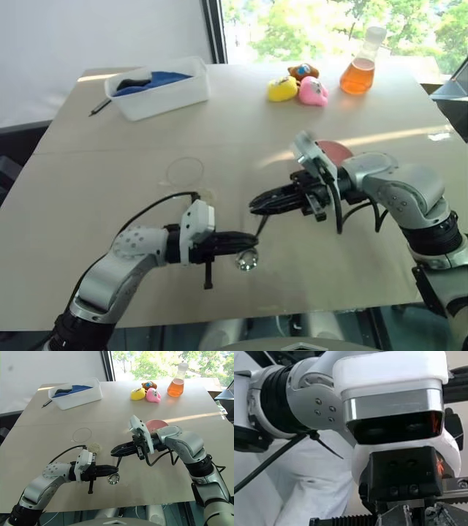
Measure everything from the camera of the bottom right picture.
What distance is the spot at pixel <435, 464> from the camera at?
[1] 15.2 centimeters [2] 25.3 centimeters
[1] 15.2 centimeters
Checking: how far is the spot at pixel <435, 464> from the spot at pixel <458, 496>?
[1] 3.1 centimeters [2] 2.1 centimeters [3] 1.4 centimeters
[1] 3.1 centimeters
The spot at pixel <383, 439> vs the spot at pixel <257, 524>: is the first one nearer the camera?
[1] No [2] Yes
[2] Yes
